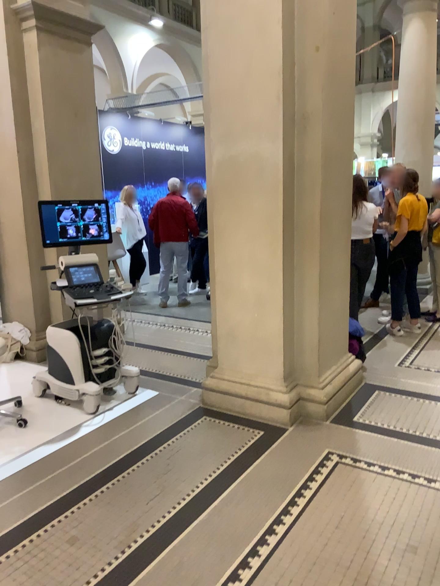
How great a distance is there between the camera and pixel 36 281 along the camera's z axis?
14.7ft

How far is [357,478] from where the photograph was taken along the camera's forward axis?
2.63 m

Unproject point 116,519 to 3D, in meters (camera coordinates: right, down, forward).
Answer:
(-0.50, 1.11, 2.36)

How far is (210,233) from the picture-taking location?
11.2 ft

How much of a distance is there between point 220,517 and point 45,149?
353 cm

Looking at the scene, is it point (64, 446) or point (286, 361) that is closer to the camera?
point (64, 446)

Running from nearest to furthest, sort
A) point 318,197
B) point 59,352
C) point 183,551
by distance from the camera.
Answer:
point 183,551 → point 318,197 → point 59,352

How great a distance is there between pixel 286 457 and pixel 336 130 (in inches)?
85.1

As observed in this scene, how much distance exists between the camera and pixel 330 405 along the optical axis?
3.41m

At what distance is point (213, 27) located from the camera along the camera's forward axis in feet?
10.2

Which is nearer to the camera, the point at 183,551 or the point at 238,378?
the point at 183,551

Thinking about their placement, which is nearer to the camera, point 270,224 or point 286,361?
point 270,224

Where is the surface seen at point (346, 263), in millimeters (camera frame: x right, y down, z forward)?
(894, -201, 3492)

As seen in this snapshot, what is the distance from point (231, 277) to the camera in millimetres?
3410

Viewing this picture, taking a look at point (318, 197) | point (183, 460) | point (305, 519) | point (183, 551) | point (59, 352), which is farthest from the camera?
point (59, 352)

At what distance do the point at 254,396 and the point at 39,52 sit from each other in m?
3.51

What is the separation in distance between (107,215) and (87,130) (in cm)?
162

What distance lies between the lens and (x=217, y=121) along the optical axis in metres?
3.23

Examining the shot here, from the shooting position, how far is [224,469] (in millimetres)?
2768

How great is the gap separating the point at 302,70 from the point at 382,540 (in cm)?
265

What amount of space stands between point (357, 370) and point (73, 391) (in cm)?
217

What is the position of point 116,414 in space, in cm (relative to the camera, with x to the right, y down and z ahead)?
(-74, 88, 350)

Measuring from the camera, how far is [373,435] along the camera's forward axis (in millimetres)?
3109
